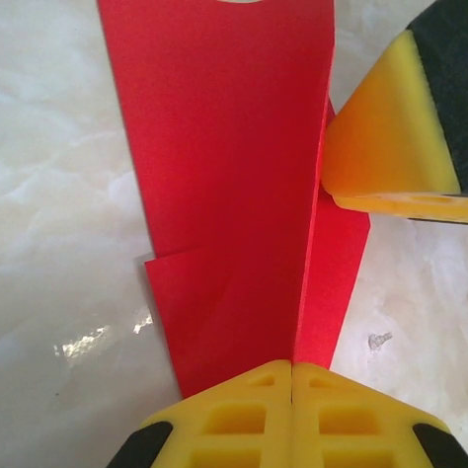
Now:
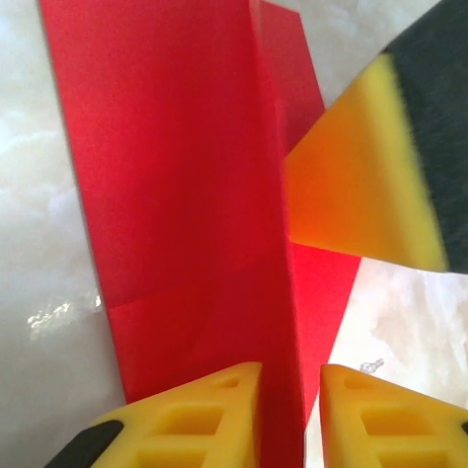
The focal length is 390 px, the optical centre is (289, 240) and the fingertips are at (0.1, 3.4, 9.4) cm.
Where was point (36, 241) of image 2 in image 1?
[97, 210]
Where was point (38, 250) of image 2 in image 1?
[98, 216]
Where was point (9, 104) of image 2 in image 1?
[80, 111]
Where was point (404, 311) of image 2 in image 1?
[412, 293]
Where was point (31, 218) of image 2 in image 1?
[95, 194]
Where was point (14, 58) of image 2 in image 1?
[84, 78]
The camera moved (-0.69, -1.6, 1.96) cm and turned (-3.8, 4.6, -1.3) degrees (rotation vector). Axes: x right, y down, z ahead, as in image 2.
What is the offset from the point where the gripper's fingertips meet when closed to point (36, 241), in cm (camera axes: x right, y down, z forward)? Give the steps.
Same point in image 1: (97, 210)
Lens distortion: small
With the camera's turn undone = (97, 210) rotated by (3.8, -4.6, 1.3) degrees = (56, 177)
Shift in y = 177 - 241 = -64 px
Pixels from centre = 177 - 240 = -63 px
Depth = (focal length * move down - pixels from centre * move ahead) / shift = (390 * (-1.6) - (-63) * 1.96) / (-64) = (-624 - (-123.48)) / (-64) = -500.52 / (-64) = 7.8 cm
Right of the camera = (x - centre x) * depth / focal length = (36 - 289) * 7.8 / 390 = -5.1 cm
Down from the camera = (y - centre y) * depth / focal length = (241 - 240) * 7.8 / 390 = 0.0 cm
Offset = (right, down, depth) - fingertips = (-5.1, 0.0, 7.8) - (0.1, 3.4, 9.4) = (-5.2, -3.4, -1.6) cm
If I closed now, would that point be between the fingertips? no
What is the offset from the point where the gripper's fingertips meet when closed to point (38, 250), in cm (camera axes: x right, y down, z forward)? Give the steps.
Same point in image 1: (98, 216)
Lens distortion: small
With the camera's turn undone = (98, 216) rotated by (3.8, -4.6, 1.3) degrees = (57, 183)
Shift in y = 183 - 250 = -67 px
Pixels from centre = 183 - 240 = -57 px
Depth = (focal length * move down - pixels from centre * move ahead) / shift = (390 * (-1.6) - (-57) * 1.96) / (-67) = (-624 - (-111.72)) / (-67) = -512.28 / (-67) = 7.6 cm
Right of the camera = (x - centre x) * depth / focal length = (38 - 289) * 7.6 / 390 = -4.9 cm
Down from the camera = (y - centre y) * depth / focal length = (250 - 240) * 7.6 / 390 = 0.2 cm
Offset = (right, down, depth) - fingertips = (-4.9, 0.2, 7.6) - (0.1, 3.4, 9.4) = (-5.0, -3.2, -1.8) cm
If I closed now, would that point be between the fingertips? no
